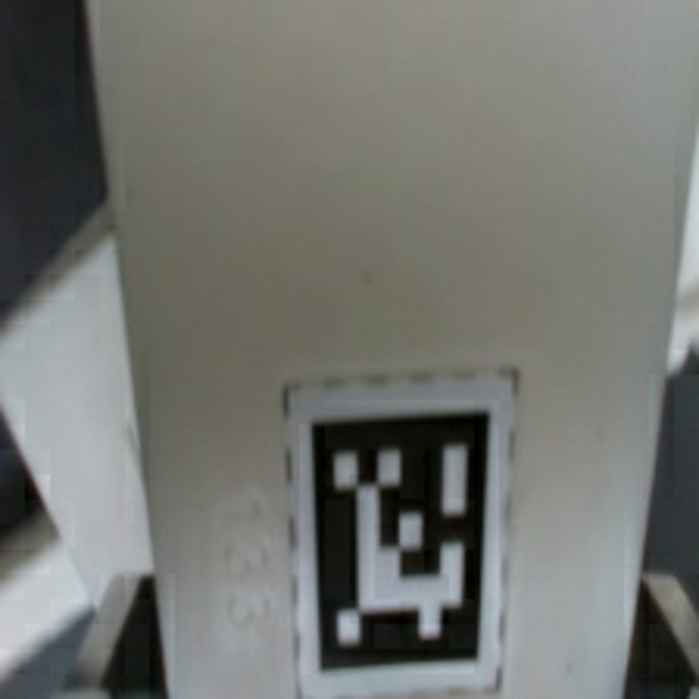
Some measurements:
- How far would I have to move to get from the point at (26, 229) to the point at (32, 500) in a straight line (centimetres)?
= 7.7
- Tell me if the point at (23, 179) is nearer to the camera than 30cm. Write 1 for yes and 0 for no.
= 1
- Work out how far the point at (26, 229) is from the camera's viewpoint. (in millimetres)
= 212
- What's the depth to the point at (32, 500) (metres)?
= 0.239
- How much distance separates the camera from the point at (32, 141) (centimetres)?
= 20.4
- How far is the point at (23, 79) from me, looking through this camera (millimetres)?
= 199
